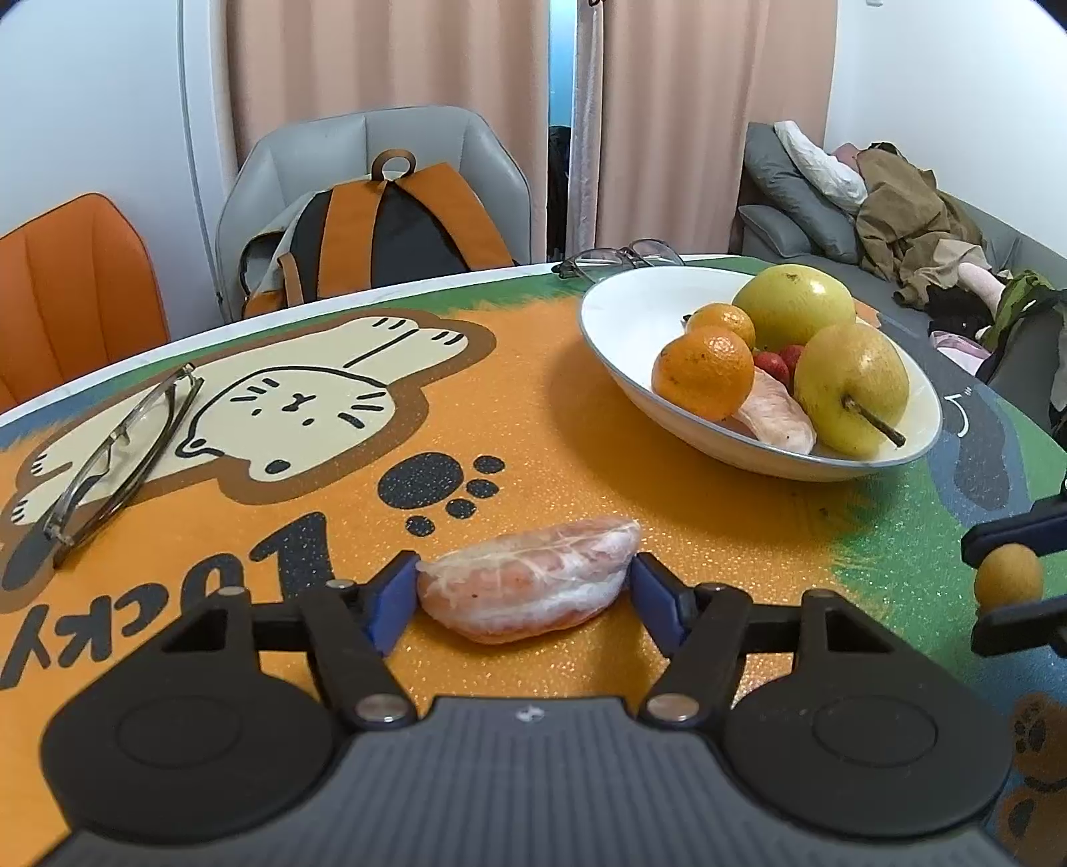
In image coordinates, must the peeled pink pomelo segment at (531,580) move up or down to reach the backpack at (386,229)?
up
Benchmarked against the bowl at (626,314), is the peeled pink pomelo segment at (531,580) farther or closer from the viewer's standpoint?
closer
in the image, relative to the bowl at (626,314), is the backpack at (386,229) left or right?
left
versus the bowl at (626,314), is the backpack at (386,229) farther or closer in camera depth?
farther
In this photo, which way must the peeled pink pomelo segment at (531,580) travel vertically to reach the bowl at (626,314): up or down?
up
